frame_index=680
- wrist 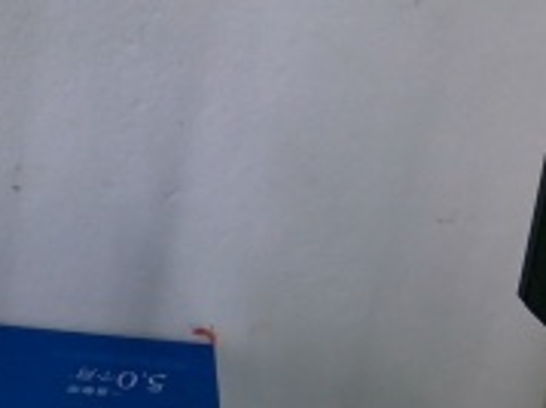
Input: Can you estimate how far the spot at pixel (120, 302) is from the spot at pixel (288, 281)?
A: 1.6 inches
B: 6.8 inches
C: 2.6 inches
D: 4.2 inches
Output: C
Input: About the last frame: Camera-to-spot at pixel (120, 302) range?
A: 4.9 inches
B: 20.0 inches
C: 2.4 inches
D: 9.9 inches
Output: D
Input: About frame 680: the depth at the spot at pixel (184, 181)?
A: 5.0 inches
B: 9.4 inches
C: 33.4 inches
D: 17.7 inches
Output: B
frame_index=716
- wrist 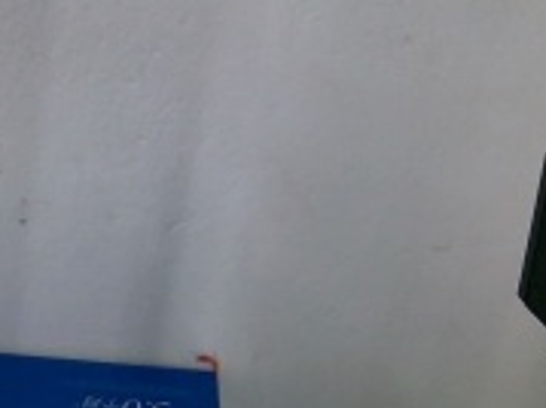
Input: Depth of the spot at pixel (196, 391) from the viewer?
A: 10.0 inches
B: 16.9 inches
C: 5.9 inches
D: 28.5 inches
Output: A
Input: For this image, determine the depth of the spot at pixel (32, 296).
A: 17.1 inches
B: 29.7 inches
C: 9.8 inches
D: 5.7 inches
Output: C
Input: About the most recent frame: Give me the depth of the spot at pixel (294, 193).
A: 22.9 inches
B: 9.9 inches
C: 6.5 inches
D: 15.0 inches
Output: B
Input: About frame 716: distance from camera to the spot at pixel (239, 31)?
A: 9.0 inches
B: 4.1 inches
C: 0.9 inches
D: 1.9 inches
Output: A
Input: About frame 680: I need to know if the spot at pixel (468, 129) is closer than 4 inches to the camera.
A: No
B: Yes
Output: A
